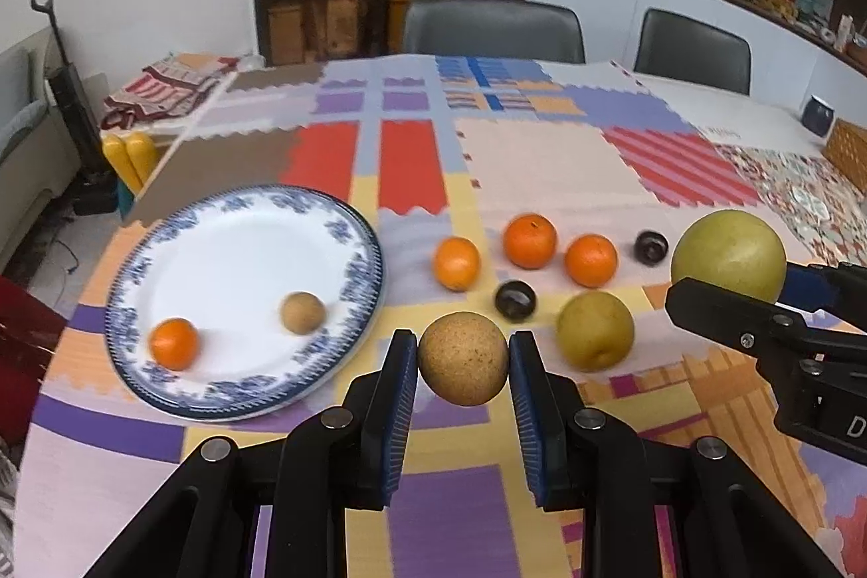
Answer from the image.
In the camera image, which one lacks the other on its left side: the small orange at (590, 259) or the smaller oval orange fruit at (458, 259)? the smaller oval orange fruit
To crop this photo so the small orange at (590, 259) stays in but the smaller oval orange fruit at (458, 259) is cut off, which side should I trim from, left or right? left
